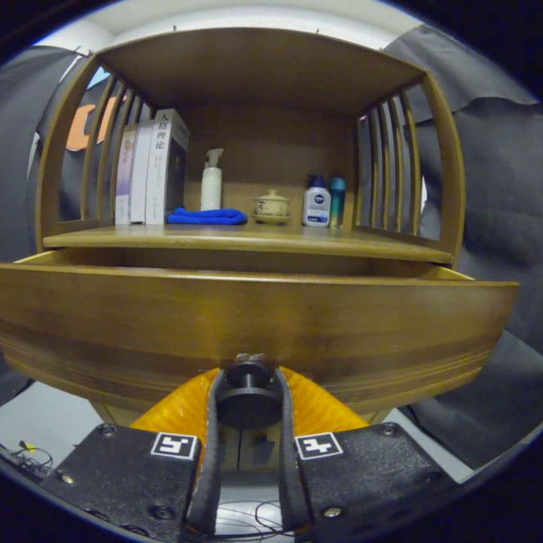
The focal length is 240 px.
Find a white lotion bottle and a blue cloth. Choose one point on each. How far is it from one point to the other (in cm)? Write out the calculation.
White lotion bottle: pixel (211, 187), depth ≈ 49.6 cm
Blue cloth: pixel (218, 216), depth ≈ 42.4 cm
Gap in the image plane ≈ 10.2 cm
Depth gap = 49.6 − 42.4 = 7.2 cm
Straight-line distance = √(gap in the image plane² + depth gap²) = √(10.2² + 7.2²) = 12.5 cm
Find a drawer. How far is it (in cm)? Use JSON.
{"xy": [117, 319], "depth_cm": 13.2}
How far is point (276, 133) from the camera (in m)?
0.50
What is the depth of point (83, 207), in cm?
30.4
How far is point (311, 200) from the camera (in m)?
0.52
